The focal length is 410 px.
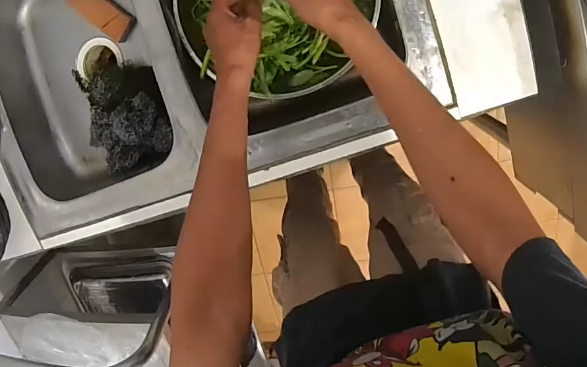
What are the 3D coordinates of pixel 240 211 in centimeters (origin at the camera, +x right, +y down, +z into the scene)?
(-5.0, 2.7, 38.4)

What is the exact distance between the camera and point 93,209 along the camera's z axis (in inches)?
25.52

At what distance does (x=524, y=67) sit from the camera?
1.691ft

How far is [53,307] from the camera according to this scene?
958 mm

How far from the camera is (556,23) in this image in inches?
18.60

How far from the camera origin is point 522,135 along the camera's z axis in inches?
28.65

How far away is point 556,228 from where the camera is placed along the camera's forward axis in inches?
52.03

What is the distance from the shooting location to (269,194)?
4.757 feet

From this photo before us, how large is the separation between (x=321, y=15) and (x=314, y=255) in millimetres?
451

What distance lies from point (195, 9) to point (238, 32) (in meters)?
0.231

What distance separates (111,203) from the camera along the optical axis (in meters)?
0.644

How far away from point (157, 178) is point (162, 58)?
0.623ft

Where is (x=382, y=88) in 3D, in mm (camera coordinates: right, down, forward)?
(82, -87, 360)

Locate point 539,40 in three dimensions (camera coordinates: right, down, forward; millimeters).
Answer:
(383, -221, 523)

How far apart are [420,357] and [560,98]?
0.477 meters

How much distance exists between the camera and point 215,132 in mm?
406
